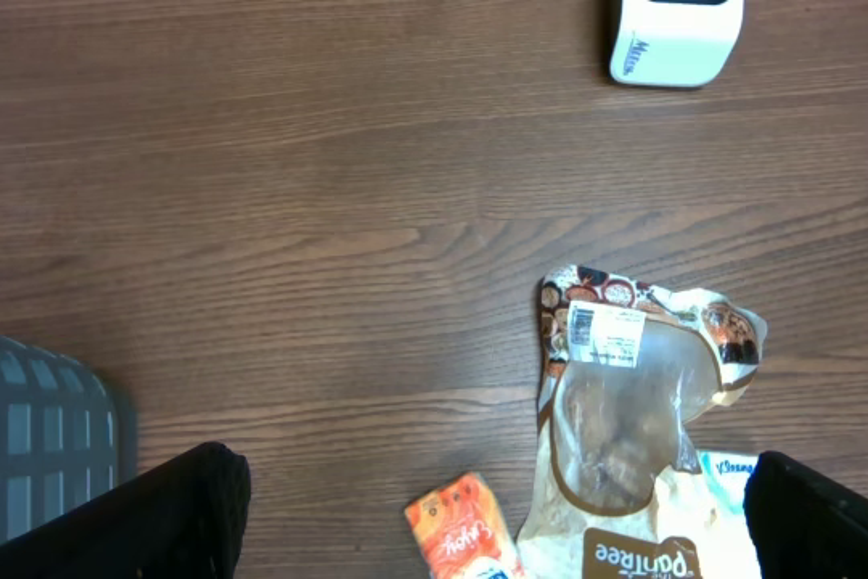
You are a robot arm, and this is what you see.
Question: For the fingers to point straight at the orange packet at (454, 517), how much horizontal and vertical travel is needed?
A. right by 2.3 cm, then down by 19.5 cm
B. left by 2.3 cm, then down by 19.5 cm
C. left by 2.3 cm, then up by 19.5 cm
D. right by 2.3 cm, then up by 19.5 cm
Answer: B

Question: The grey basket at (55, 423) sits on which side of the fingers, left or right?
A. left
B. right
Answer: A

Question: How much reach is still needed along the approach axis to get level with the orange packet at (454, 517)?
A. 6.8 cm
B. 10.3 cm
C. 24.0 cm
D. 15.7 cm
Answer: D

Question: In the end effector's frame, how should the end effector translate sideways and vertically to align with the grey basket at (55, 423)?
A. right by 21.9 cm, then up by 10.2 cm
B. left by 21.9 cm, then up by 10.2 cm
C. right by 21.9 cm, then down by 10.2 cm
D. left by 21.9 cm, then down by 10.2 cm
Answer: D

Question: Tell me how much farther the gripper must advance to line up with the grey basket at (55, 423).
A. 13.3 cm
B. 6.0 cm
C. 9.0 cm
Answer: A

